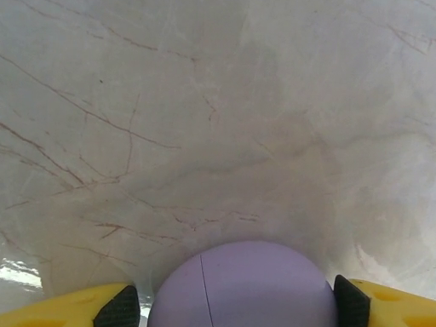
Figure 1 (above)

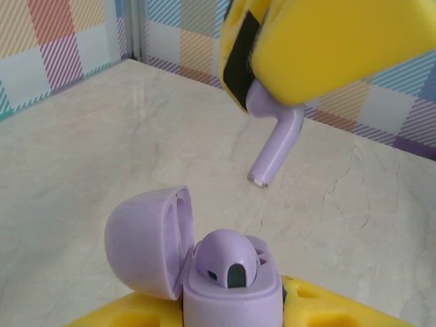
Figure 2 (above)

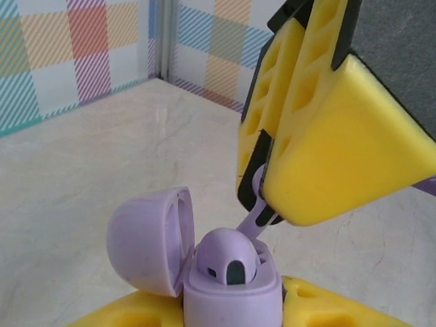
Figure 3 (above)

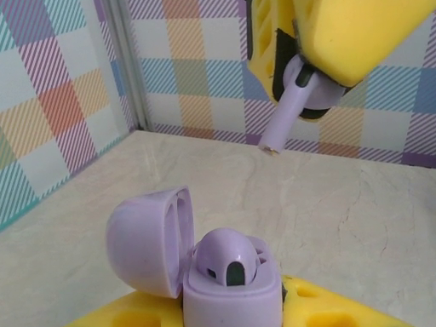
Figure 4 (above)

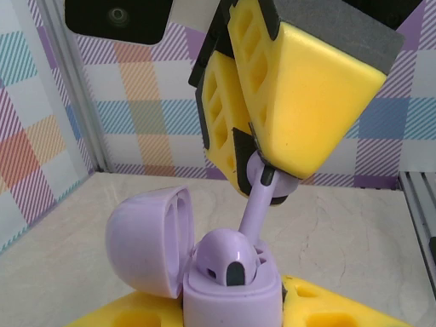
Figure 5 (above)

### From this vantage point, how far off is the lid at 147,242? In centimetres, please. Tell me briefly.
About 6.0 centimetres from the camera.

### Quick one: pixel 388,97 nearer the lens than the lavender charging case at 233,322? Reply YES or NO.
NO

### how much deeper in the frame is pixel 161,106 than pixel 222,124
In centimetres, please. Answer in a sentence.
Pixel 161,106 sits 67.7 centimetres further back.

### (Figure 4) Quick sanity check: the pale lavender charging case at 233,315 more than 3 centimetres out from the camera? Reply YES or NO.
YES

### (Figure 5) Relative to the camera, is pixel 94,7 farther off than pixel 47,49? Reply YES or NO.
NO

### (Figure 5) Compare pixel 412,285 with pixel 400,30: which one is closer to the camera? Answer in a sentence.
Pixel 412,285 is closer.

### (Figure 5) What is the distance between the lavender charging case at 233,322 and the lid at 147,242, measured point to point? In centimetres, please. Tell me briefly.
2.1 centimetres or so.

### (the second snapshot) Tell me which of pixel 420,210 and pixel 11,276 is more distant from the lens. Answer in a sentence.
Pixel 420,210 is deeper.

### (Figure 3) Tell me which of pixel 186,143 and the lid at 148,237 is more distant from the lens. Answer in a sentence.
Pixel 186,143 lies farther out.

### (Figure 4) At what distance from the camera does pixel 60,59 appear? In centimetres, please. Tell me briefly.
About 68.2 centimetres from the camera.

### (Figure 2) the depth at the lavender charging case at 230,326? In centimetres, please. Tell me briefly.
Around 5.7 centimetres.

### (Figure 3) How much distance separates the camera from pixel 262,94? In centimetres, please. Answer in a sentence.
It's roughly 11.3 centimetres from the lens.

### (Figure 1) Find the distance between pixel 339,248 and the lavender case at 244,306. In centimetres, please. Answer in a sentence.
They're about 3.6 centimetres apart.

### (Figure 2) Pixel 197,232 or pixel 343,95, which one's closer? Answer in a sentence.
That's pixel 197,232.

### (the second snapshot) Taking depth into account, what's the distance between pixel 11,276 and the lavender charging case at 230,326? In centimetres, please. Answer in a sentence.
That's roughly 38.4 centimetres.

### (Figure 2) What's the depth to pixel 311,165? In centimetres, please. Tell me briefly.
55.1 centimetres.

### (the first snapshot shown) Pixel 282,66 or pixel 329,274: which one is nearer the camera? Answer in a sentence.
Pixel 282,66 is the nearer one.

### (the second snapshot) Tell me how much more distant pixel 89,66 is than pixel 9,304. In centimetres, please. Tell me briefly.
Something like 41.8 centimetres.

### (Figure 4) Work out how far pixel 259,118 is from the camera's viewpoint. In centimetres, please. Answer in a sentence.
I'd estimate 78.7 centimetres.

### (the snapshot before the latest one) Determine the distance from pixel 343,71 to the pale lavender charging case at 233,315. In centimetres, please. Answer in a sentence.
It's about 5.9 centimetres.

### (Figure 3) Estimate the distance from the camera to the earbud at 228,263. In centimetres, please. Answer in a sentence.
I'd say 6.1 centimetres.

